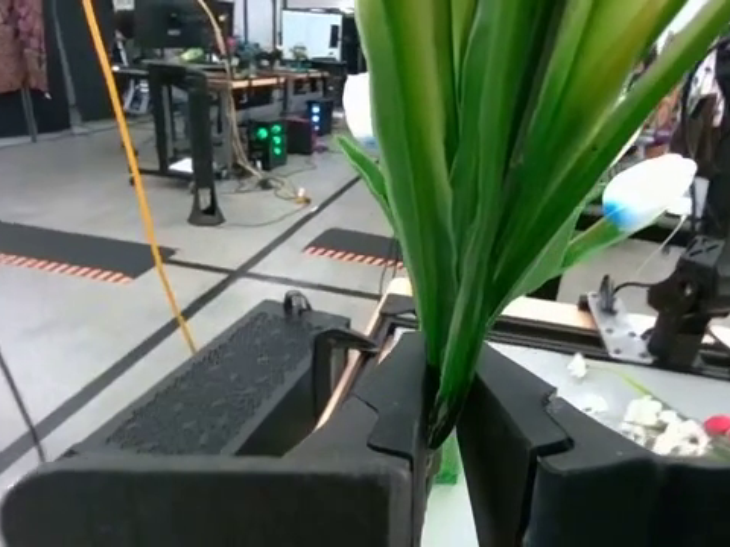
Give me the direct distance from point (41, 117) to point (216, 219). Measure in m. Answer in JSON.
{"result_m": 2.79}
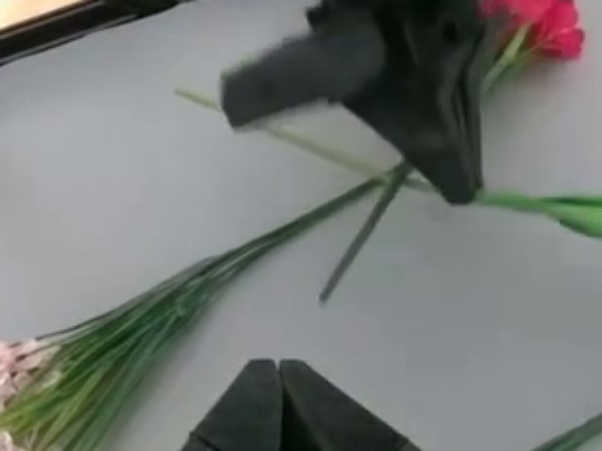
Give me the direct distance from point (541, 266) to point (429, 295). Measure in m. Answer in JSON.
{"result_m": 0.05}
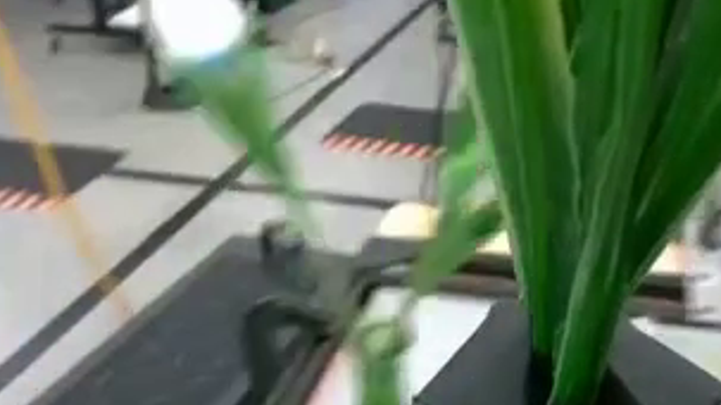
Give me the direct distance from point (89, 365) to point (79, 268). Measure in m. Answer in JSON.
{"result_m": 1.46}
